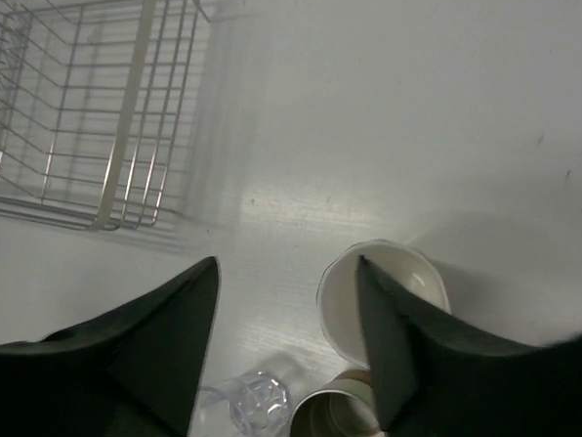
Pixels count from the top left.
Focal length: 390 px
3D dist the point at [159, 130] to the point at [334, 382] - 32.3 cm
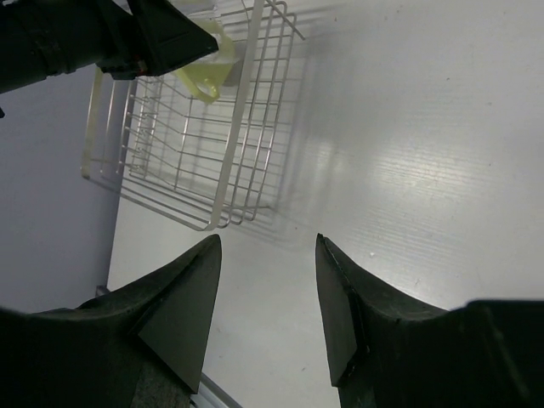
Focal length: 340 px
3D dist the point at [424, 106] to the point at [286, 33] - 23.2 cm
